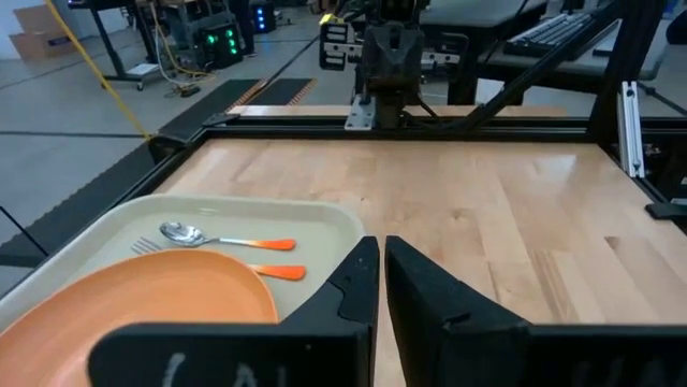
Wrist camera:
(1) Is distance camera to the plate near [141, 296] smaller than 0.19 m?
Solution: No.
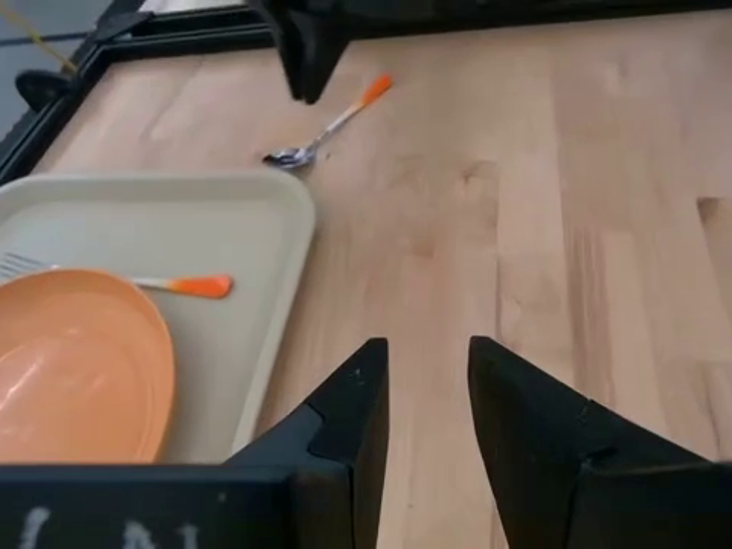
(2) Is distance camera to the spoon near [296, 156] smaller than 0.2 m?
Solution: No.
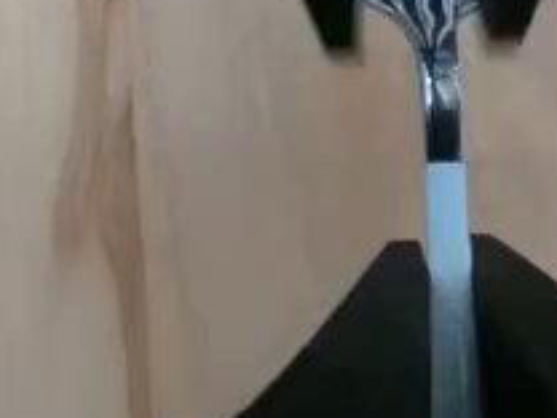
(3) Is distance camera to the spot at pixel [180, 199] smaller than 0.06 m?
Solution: No.
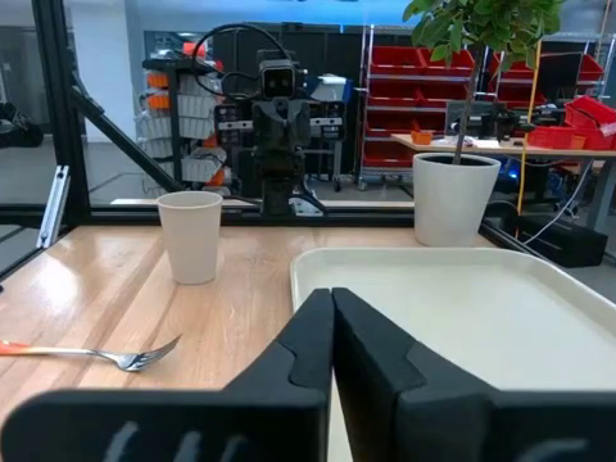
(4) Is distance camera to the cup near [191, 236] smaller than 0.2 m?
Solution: No.
